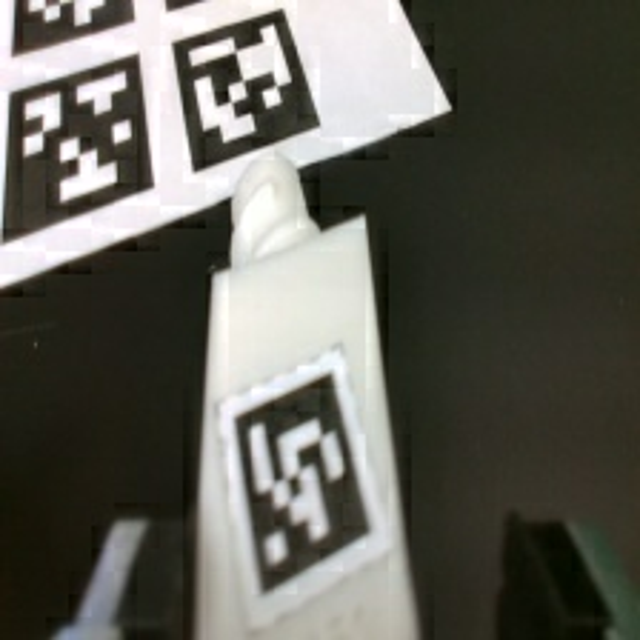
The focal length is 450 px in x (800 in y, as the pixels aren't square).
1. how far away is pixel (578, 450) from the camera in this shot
123 millimeters
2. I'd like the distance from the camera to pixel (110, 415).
123 millimeters
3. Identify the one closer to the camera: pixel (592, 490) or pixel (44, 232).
pixel (592, 490)
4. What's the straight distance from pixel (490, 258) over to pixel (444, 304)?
20 millimeters
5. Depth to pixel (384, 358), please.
133 millimeters
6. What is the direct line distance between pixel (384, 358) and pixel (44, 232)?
112 millimeters
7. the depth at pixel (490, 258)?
148 millimeters
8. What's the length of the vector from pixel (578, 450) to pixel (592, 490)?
7 millimeters
